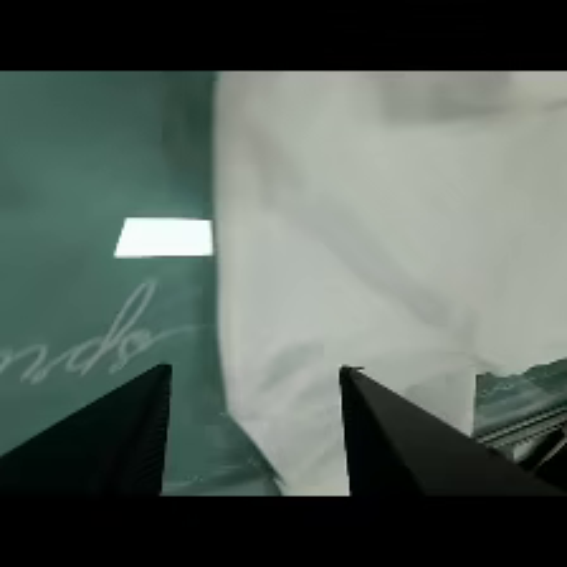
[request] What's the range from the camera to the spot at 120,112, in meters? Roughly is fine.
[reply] Close to 0.17 m.
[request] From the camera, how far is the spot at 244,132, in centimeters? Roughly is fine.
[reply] Roughly 20 cm from the viewpoint.
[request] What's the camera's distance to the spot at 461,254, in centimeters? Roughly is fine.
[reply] That's 33 cm.
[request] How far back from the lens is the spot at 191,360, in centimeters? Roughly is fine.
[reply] Estimated at 26 cm.
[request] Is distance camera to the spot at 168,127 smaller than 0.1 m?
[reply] No.
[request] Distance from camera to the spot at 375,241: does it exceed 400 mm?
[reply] No.
